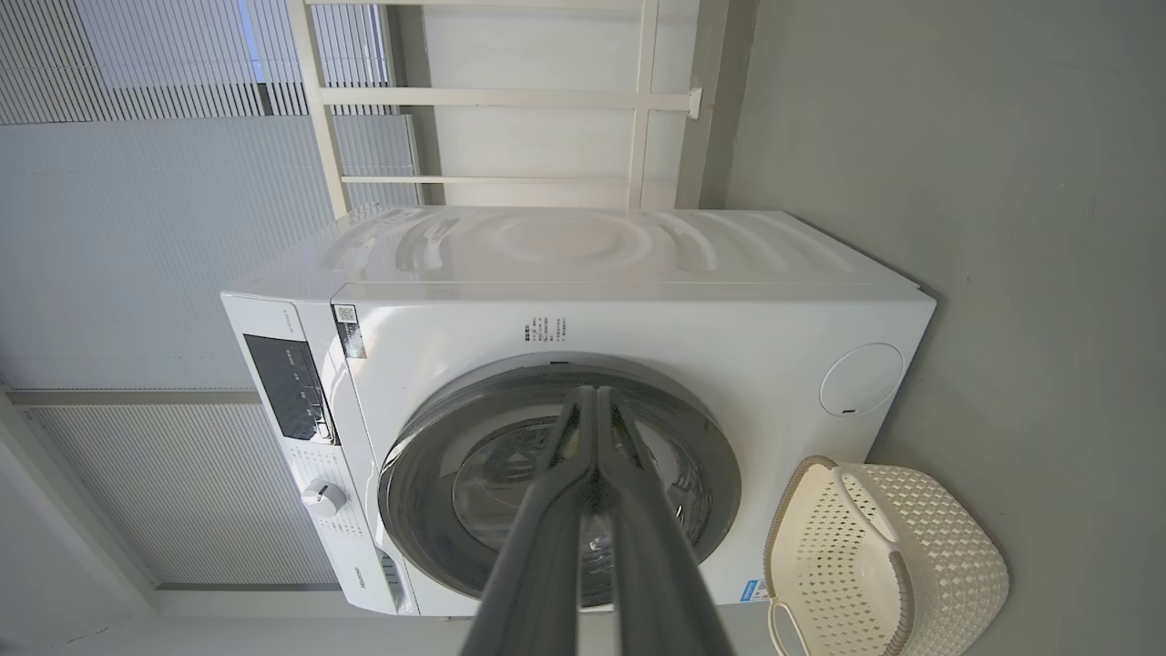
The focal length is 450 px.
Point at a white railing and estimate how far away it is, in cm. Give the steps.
Pixel: (641, 101)
Edges: (307, 108), (700, 96)
Span in pixels = √((700 - 307)² + (108 - 96)²) = 393 px
Real span ≈ 90.0 cm
Distance from the camera = focal length × real span / span in pixels = 450 × 90.0 / 393 = 103.1 cm
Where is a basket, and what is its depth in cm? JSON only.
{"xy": [900, 586], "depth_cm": 38.1}
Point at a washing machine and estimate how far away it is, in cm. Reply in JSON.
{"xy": [431, 320], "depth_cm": 45.6}
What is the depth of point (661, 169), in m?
1.18
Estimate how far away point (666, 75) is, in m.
1.11
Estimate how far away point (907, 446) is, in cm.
56.0
